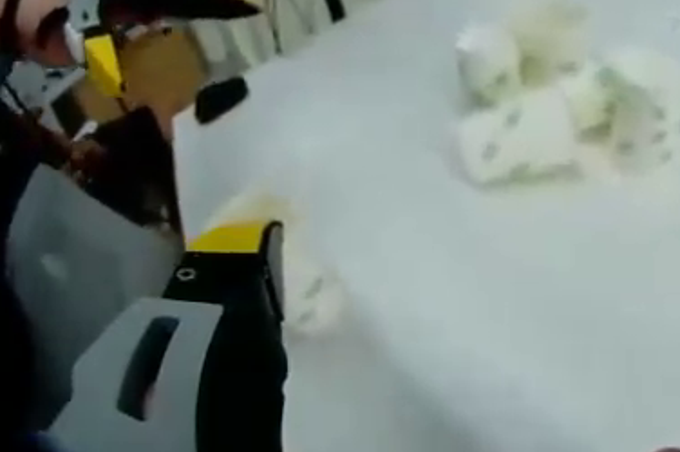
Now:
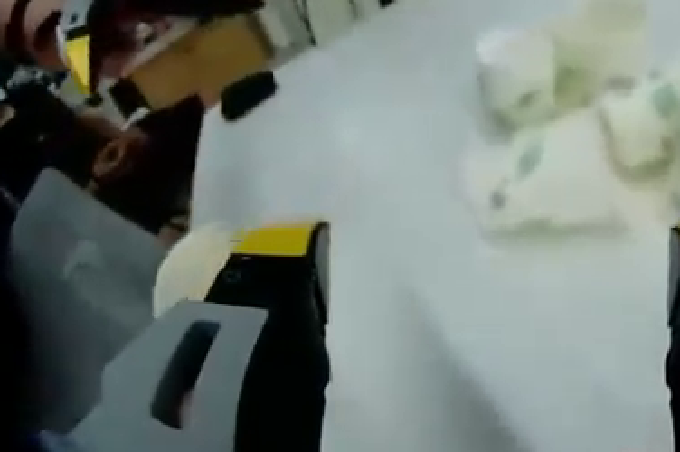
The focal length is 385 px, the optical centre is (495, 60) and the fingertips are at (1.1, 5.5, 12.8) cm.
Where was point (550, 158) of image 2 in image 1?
[527, 118]
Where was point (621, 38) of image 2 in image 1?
[566, 34]
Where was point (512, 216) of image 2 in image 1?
[500, 164]
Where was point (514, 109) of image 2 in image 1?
[490, 88]
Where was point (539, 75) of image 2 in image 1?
[508, 60]
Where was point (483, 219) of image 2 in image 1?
[477, 169]
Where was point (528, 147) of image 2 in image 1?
[512, 110]
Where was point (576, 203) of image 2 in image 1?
[548, 150]
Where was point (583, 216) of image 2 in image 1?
[553, 163]
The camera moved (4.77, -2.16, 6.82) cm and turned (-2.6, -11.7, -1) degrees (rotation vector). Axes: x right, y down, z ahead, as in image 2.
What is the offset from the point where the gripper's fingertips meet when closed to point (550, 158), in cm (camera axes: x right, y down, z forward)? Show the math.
In image 1: (527, 118)
Lens distortion: small
Corrected for the turn = (527, 118) rotated by (2.6, 11.7, 1) degrees = (607, 103)
Disparity in x = 607 - 550 = 57 px
Pixels from centre = 607 - 495 = 112 px
Depth = (focal length × move right - pixels from centre × move ahead) / disparity = (385 × 4.77 - 112 × 6.82) / 57 = (1836.45 - 763.84) / 57 = 1072.61 / 57 = 18.8 cm
Right of the camera ≈ 2.8 cm
Down from the camera ≈ 5.0 cm
Offset = (right, down, depth) - fingertips = (2.8, 5.0, 18.8) - (1.1, 5.5, 12.8) = (1.7, -0.5, 6.0) cm
Between the fingers? no
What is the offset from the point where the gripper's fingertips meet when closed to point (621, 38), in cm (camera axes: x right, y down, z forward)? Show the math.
In image 1: (566, 34)
Lens distortion: small
Corrected for the turn = (566, 34) rotated by (2.6, 11.7, 1) degrees = (653, 16)
Disparity in x = 653 - 621 = 32 px
Pixels from centre = 653 - 495 = 158 px
Depth = (focal length × move right - pixels from centre × move ahead) / disparity = (385 × 4.77 - 158 × 6.82) / 32 = (1836.45 - 1077.56) / 32 = 758.89 / 32 = 23.7 cm
Right of the camera ≈ 8.1 cm
Down from the camera ≈ -1.4 cm
Offset = (right, down, depth) - fingertips = (8.1, -1.4, 23.7) - (1.1, 5.5, 12.8) = (7.0, -6.9, 10.9) cm
Between the fingers? no
